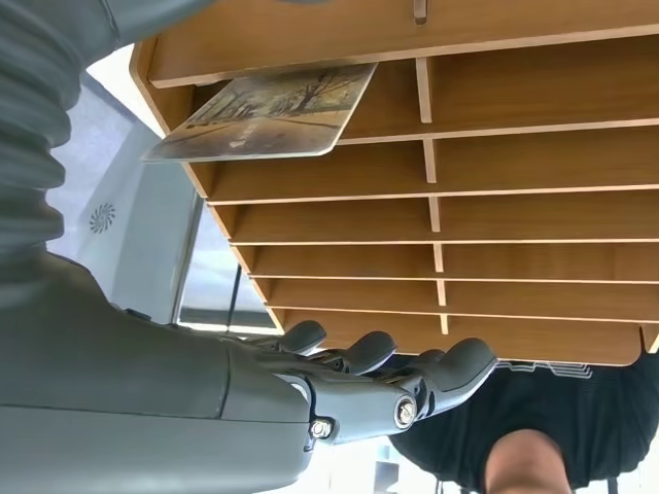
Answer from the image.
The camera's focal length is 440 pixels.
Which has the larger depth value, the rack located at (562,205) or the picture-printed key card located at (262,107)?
the rack

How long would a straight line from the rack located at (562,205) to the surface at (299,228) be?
about 11.1 cm

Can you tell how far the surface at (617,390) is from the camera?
about 67.0 cm

